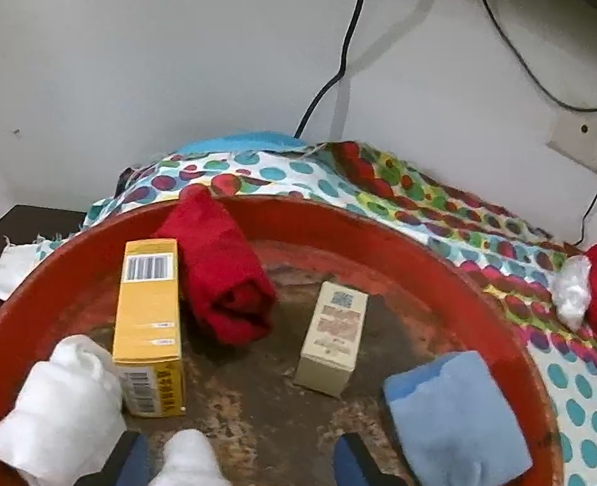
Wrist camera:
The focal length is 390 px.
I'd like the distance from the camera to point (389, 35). 37.3 centimetres
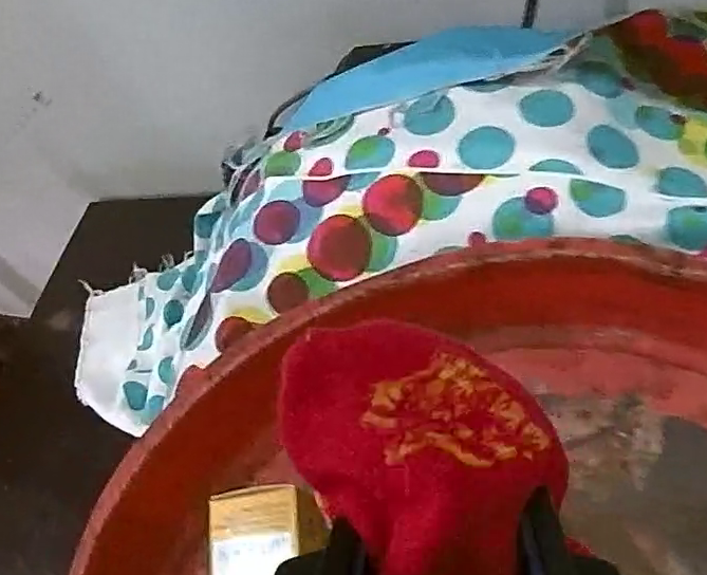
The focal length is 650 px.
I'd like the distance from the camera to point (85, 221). 64.1 centimetres
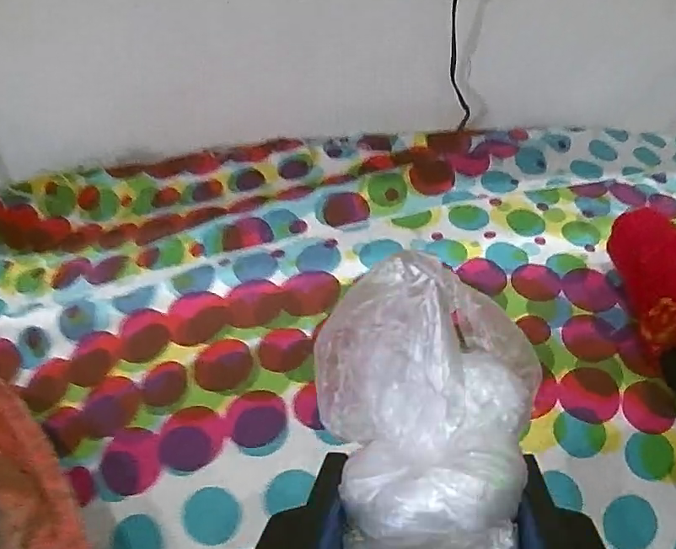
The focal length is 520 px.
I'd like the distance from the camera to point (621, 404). 19.9 centimetres
